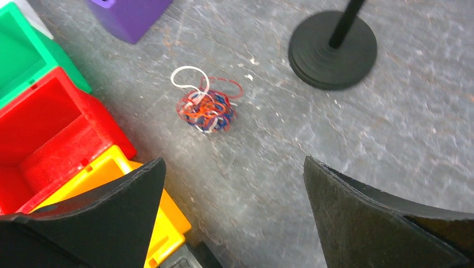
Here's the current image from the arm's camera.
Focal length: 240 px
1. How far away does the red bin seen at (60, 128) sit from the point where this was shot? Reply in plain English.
From the viewpoint of this photo, the red bin seen at (60, 128) is 33.2 centimetres away.
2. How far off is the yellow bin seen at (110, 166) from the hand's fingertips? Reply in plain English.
The distance separating the yellow bin seen at (110, 166) from the fingertips is 16.3 centimetres.
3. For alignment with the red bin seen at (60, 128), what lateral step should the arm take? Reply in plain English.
The horizontal offset in the image from the tool tip to the red bin seen at (60, 128) is 24.2 centimetres to the left.
